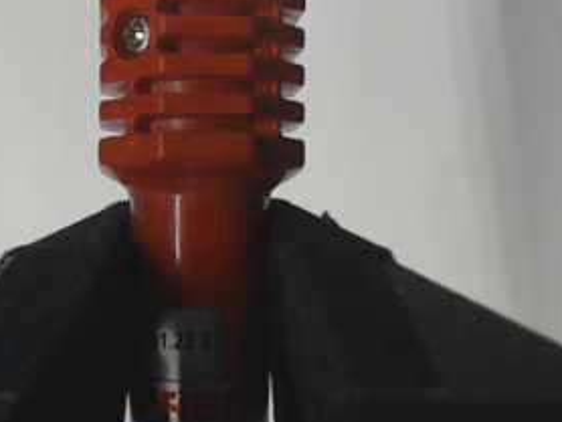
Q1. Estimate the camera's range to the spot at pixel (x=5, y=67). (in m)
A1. 0.245 meters

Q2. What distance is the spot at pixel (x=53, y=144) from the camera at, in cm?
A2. 24.8 centimeters

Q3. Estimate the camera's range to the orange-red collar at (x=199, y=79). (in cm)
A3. 14.8 centimeters

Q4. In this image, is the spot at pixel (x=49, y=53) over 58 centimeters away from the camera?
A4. no

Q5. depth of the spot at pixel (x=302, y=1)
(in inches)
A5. 6.2 inches

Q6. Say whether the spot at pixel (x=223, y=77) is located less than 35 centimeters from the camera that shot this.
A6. yes

